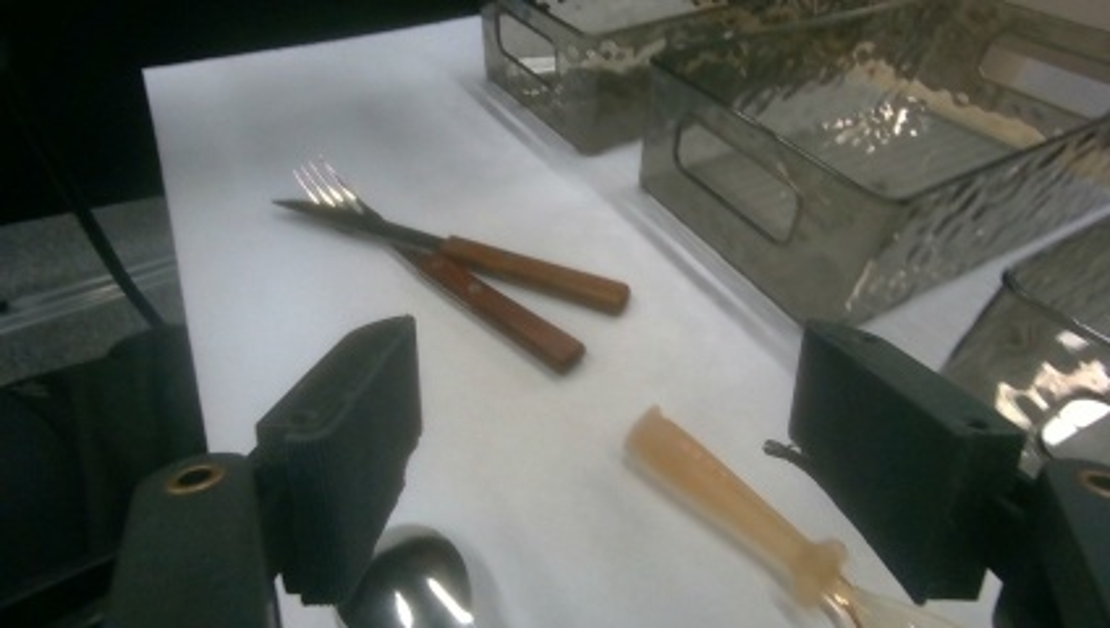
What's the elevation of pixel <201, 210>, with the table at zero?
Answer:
approx. 0 millimeters
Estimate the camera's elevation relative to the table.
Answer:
approx. 193 millimeters
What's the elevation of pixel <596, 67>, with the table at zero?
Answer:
approx. 58 millimeters
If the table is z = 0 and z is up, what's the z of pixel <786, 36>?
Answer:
approx. 71 millimeters
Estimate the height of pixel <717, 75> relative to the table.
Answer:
approx. 57 millimeters
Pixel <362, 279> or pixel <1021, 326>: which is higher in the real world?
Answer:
pixel <1021, 326>
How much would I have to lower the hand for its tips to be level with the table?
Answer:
approx. 108 millimeters
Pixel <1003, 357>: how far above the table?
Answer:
approx. 55 millimeters
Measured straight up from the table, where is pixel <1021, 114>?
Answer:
approx. 21 millimeters
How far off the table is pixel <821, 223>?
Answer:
approx. 56 millimeters
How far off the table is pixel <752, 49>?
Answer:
approx. 68 millimeters
